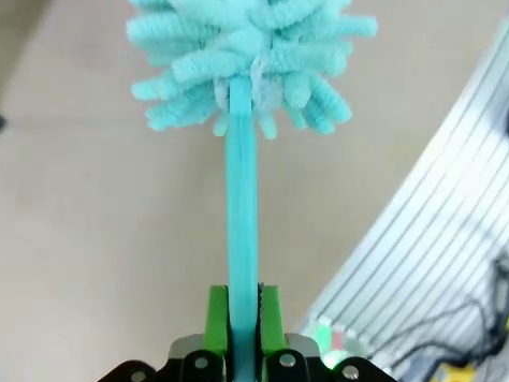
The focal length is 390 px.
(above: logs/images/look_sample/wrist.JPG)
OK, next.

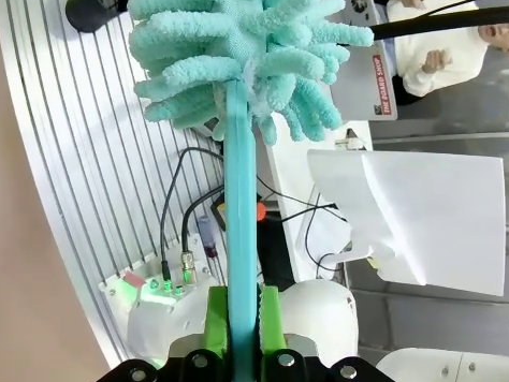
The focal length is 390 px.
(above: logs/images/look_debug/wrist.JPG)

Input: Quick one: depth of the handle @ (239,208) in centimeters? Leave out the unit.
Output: 11.9
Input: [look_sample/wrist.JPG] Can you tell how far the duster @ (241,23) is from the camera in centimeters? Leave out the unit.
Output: 11.3
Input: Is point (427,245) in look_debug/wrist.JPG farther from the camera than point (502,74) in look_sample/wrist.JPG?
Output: yes
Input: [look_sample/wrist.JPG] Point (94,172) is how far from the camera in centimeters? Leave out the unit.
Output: 35.6
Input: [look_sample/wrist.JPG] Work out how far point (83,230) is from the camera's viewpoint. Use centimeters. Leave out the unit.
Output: 37.2
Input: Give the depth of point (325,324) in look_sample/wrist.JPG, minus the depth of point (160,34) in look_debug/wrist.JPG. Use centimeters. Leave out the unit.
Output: 49.3
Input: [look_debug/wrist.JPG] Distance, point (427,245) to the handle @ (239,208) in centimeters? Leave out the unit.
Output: 81.4
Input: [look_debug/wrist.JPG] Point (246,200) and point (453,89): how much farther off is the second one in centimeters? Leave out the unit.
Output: 218.2
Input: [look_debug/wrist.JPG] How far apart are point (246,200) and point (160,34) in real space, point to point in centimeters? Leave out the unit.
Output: 5.6
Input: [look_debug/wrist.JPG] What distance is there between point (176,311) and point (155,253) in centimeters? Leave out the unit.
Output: 13.6
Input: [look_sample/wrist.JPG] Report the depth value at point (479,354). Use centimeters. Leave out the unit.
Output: 66.0
